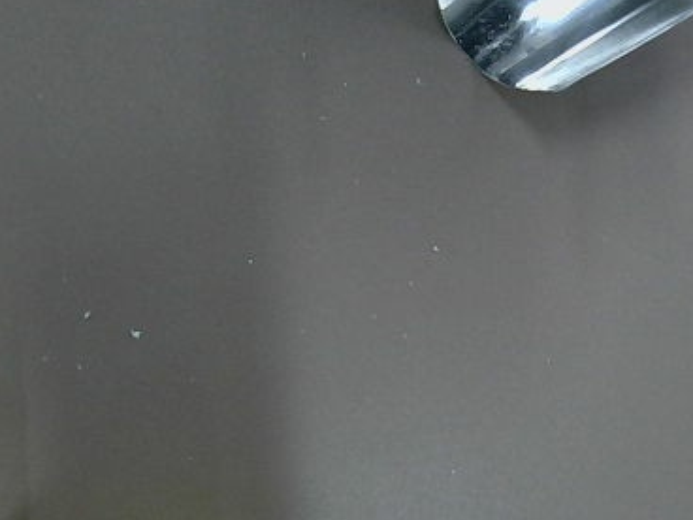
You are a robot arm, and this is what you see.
### Work out how far the point at (334,417) is from the point at (669,443).
A: 7.6 centimeters
B: 13.3 centimeters
C: 2.5 centimeters
D: 4.3 centimeters
B: 13.3 centimeters

### What's the depth of the point at (577,83) in this frame?
A: 32.9 centimeters
B: 46.0 centimeters
A: 32.9 centimeters

### Where along the depth axis is the point at (85,16), counting from the camera?
A: 34.3 centimeters
B: 23.6 centimeters
A: 34.3 centimeters

